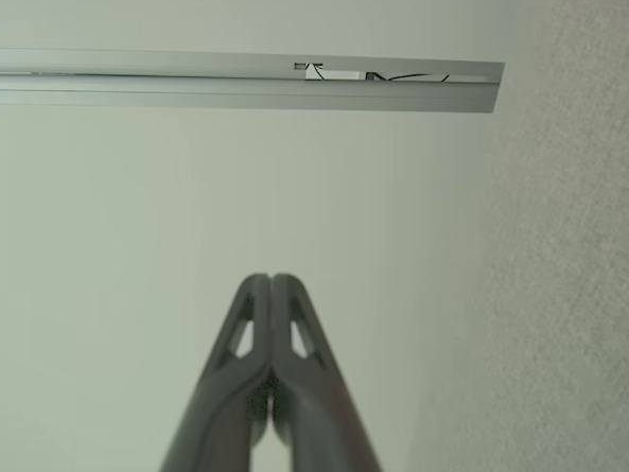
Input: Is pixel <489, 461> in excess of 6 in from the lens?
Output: Yes
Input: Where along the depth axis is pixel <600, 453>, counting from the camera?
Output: 9 in
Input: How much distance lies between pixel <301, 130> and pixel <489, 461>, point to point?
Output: 19 in
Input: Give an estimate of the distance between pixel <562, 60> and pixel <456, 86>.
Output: 16 in
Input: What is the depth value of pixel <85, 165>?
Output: 28 in
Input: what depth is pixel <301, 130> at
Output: 27 in
